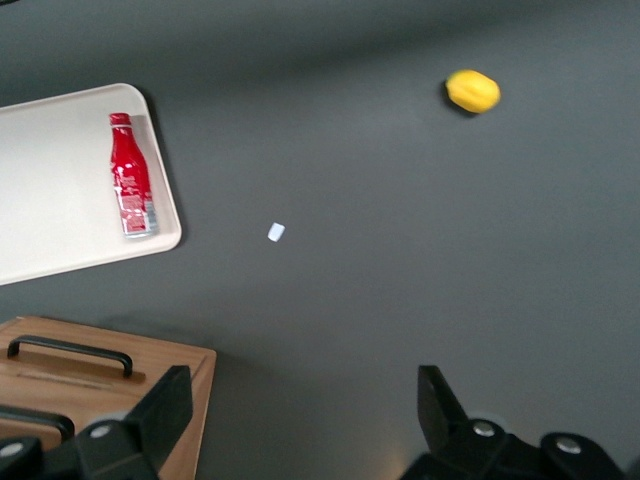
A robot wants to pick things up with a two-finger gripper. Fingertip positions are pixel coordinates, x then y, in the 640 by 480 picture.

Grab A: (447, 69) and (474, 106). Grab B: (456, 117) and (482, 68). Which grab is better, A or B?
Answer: B

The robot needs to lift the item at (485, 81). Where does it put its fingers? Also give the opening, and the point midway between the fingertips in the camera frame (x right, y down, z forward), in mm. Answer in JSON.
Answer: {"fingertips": [[458, 117], [483, 69]], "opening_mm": 82, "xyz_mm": [233, -234, 610]}

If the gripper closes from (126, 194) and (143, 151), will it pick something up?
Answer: No

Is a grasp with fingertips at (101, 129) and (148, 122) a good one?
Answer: No

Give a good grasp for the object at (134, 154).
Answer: [[112, 191], [160, 170]]

